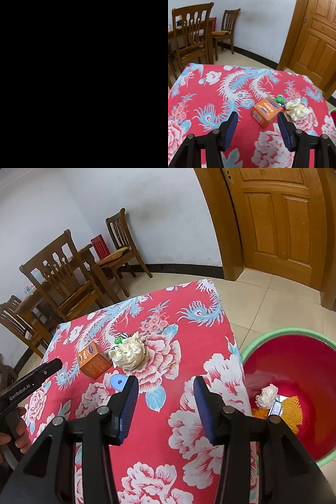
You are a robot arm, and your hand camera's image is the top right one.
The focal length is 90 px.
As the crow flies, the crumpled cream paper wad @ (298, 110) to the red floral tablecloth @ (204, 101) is 241 mm.
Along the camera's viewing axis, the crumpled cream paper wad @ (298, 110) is 185 mm out.
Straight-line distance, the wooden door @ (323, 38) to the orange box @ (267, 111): 1459 mm.
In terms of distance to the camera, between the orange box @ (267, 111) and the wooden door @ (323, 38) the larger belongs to the wooden door.
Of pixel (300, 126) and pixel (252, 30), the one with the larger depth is pixel (252, 30).
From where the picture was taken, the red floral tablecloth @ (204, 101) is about 220 mm away.
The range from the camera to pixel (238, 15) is 1326 mm.
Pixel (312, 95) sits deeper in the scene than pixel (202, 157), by 177 mm.
